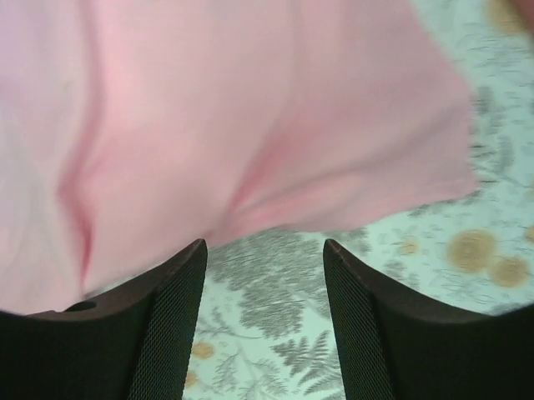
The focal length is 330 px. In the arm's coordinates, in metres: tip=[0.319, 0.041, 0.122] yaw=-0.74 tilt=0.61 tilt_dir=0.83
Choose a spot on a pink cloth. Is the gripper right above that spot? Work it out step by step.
Pink cloth: at (165, 124)
Going straight down, the gripper lands at: (266, 191)
Gap right in the image ≈ -0.076 m
Gap up in the image ≈ 0.051 m
Image right, in the arm's axes = (cos(yaw), sin(yaw)) = (cos(-0.74), sin(-0.74)) = (0.738, -0.674)
Image up, in the arm's axes = (-sin(yaw), cos(yaw)) = (0.674, 0.738)
Move = gap right * image right + gap up * image up = -0.076 * (0.738, -0.674) + 0.051 * (0.674, 0.738) = (-0.022, 0.089) m
Goal = tip + move = (0.319, 0.041) + (-0.022, 0.089) = (0.297, 0.130) m
Distance to move = sqrt((-0.022)^2 + 0.089^2) = 0.092 m
Lined up (within 0.02 m)? 0.092 >= 0.02, so no
